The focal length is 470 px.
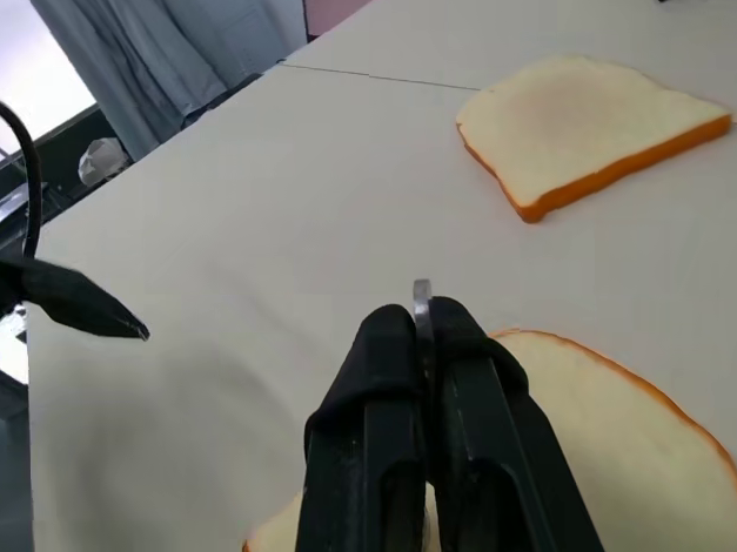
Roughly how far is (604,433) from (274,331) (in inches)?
6.57

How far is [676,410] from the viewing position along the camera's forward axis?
0.142 meters

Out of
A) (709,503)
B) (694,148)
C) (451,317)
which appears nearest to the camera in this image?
(451,317)

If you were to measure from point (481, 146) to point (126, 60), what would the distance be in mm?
977

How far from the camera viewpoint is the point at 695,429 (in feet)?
0.448

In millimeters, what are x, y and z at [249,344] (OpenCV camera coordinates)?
(-65, 38, 254)

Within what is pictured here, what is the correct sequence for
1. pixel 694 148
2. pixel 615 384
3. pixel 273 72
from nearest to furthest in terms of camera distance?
pixel 615 384 → pixel 694 148 → pixel 273 72

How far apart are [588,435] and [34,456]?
11.25 inches

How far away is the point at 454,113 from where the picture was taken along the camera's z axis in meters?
0.341

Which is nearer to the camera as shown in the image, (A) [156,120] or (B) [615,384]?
(B) [615,384]

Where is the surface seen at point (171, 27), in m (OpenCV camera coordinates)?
(-0.438, -0.553, 1.018)

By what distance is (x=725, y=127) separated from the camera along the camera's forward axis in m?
0.225

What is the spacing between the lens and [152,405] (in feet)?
0.822

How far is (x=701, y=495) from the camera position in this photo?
12.7 cm

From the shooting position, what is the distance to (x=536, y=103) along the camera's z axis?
11.15 inches

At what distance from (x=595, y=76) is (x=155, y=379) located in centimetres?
31.7

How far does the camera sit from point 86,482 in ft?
0.752

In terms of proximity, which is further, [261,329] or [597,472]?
[261,329]

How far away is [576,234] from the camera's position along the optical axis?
0.724 feet

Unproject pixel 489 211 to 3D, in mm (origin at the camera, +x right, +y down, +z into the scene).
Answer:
(66, -35, 254)

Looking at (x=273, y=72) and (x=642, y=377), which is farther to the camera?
(x=273, y=72)

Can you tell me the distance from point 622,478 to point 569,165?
0.155 meters
